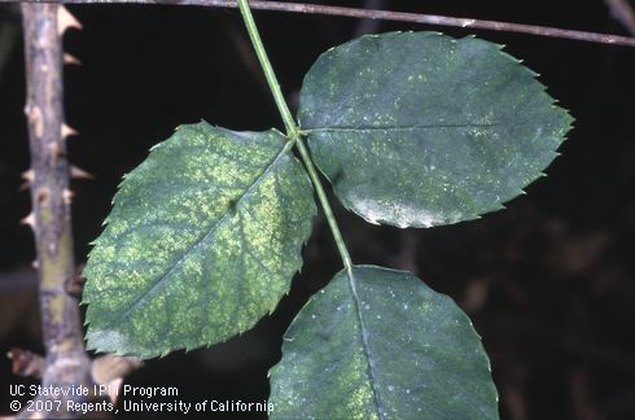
the leaf midrib at pixel (198, 241) measured length: 0.043m
the green leaflet at pixel (427, 126) - width: 0.034m
gripper opening for the leaf midrib at pixel (198, 241): 0.001m
the leaf midrib at pixel (198, 241) depth from viewpoint: 0.196m
estimated depth of the green leaflet at pixel (427, 126): 0.203m
